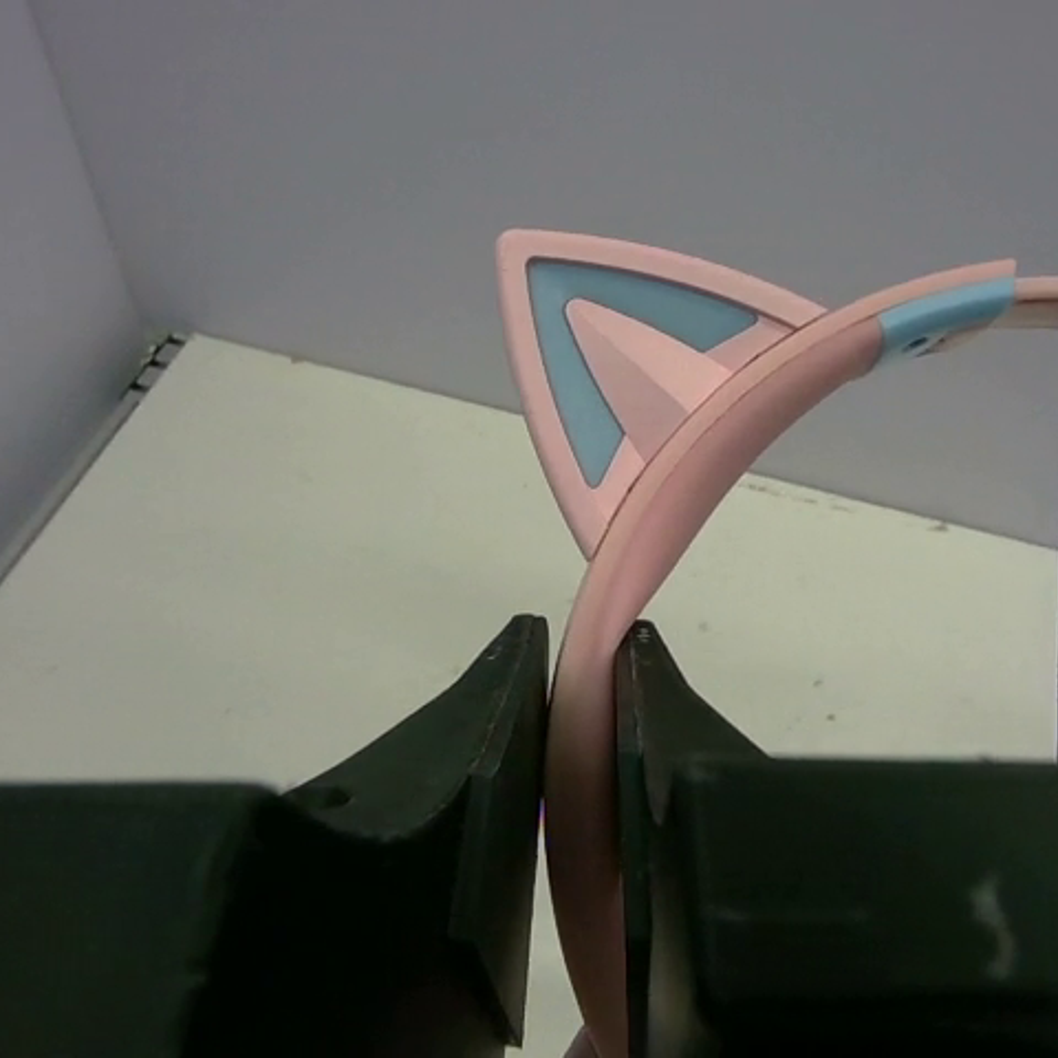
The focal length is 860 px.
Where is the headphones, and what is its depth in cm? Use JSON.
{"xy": [664, 364], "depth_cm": 13.1}
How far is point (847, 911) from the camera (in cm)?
3.1
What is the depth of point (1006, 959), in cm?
3.0
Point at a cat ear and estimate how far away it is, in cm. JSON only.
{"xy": [624, 331], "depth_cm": 13.2}
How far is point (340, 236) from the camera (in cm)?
62.2
